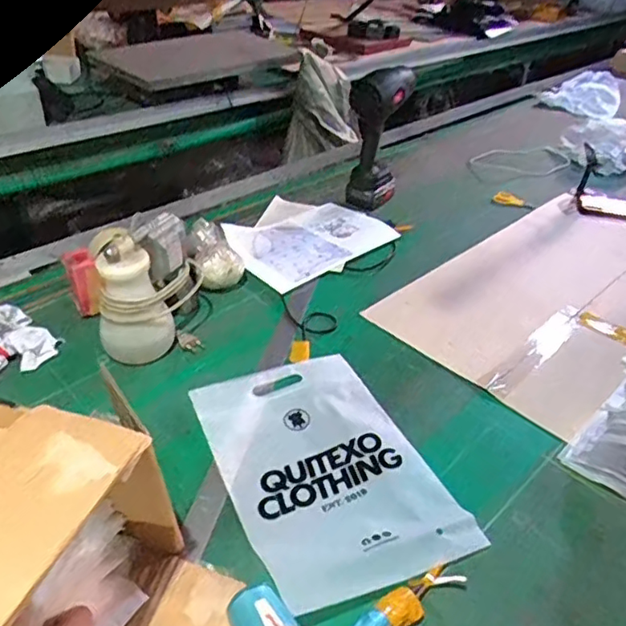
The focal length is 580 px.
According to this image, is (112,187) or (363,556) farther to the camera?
(112,187)

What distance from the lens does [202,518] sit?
681mm

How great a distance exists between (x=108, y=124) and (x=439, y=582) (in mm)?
1620

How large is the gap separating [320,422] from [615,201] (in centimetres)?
96.0

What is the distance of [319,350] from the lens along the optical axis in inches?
37.01

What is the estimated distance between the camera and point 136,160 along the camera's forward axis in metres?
2.04

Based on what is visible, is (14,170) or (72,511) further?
(14,170)

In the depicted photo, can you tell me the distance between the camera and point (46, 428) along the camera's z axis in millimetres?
470

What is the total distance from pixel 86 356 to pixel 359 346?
0.43 m

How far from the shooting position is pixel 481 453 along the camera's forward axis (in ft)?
2.72

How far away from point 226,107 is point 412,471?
159.6 centimetres

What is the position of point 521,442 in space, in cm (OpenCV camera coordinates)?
(29.0, 18.0, 80.5)

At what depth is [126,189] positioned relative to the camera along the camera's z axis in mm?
2120

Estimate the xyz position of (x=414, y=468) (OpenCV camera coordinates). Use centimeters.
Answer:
(13.0, 19.9, 74.3)

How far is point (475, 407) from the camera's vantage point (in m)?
0.84

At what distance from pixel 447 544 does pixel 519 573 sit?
82 millimetres

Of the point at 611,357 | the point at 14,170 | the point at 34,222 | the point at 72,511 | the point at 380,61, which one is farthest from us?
the point at 380,61

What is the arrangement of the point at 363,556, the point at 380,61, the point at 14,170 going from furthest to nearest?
the point at 380,61, the point at 14,170, the point at 363,556

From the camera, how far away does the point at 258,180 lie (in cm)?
208.5

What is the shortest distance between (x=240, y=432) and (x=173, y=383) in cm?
13.3

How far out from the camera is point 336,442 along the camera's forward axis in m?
0.77

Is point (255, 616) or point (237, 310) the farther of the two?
point (237, 310)

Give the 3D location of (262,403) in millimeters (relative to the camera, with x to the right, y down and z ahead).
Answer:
(-72, 128, 820)
